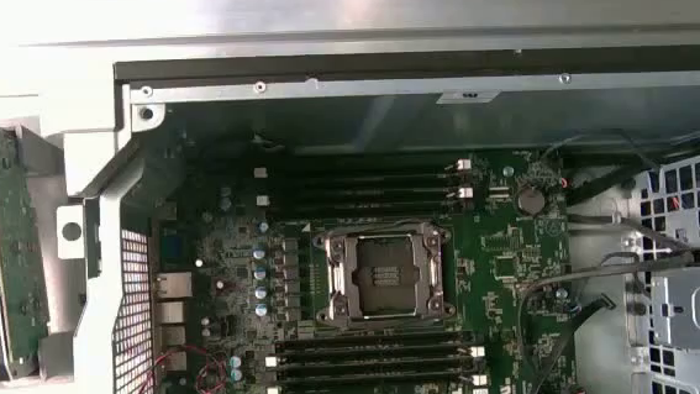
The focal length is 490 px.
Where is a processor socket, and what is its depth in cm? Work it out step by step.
Position in the image: (385, 268)
Edges: (330, 278), (441, 271)
Apparent size = √((441 − 330)² + (278 − 271)²) = 111 px
Physical size ≈ 8.3 cm
Depth = focal length × physical size / apparent size = 490 × 8.3 / 111 = 36.6 cm
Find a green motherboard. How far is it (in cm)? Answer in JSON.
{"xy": [410, 377], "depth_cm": 36.0}
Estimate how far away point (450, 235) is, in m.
0.366
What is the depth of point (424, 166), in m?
0.364
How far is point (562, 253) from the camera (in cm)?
36.9
